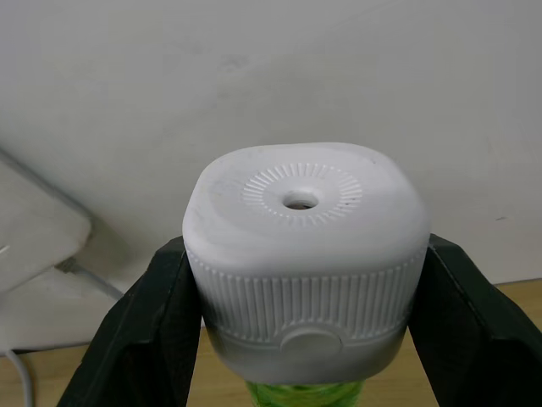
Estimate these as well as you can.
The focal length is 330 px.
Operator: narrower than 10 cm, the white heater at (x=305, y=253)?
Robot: Yes.
